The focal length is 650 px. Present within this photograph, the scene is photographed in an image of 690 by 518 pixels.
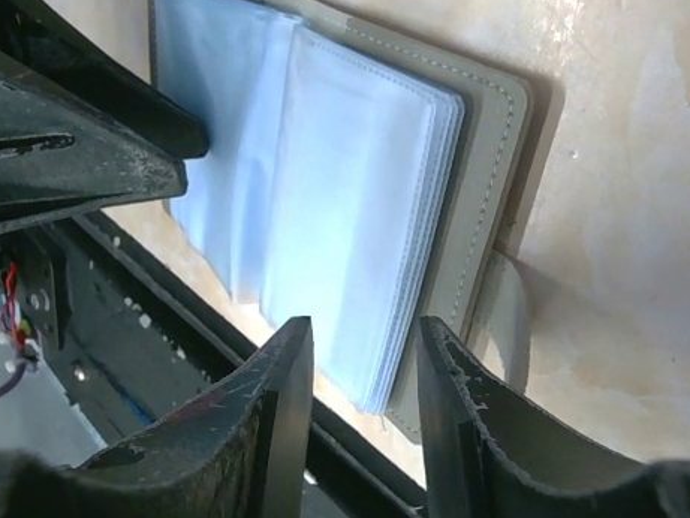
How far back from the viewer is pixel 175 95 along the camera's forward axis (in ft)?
0.77

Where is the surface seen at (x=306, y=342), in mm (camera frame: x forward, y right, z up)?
(126, -7, -16)

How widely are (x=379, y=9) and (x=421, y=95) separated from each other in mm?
34

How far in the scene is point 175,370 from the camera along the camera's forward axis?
31.3cm

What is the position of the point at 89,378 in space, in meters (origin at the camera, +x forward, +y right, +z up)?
(0.395, -0.151, -0.070)

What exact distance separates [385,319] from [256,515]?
0.10 meters

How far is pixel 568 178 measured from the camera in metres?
0.14

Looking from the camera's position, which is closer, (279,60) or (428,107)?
(428,107)

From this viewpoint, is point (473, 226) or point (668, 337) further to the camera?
point (473, 226)

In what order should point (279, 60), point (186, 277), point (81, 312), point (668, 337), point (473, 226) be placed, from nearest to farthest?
1. point (668, 337)
2. point (473, 226)
3. point (279, 60)
4. point (186, 277)
5. point (81, 312)

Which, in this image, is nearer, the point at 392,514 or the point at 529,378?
the point at 529,378

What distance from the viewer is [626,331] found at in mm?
135

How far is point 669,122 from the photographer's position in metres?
0.12

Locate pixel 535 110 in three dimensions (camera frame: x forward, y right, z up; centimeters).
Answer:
(13.9, 4.2, 3.3)

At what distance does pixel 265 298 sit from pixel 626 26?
0.14m

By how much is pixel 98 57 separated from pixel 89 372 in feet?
0.76

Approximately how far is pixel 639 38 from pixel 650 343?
61mm

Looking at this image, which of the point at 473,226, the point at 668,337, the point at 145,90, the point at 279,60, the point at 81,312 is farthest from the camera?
the point at 81,312

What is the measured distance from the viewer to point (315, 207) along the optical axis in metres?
0.19

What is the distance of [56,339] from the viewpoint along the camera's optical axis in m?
0.41

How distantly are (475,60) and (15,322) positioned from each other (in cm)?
43.7

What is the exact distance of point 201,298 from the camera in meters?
0.29

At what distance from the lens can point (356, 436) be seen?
0.742 feet
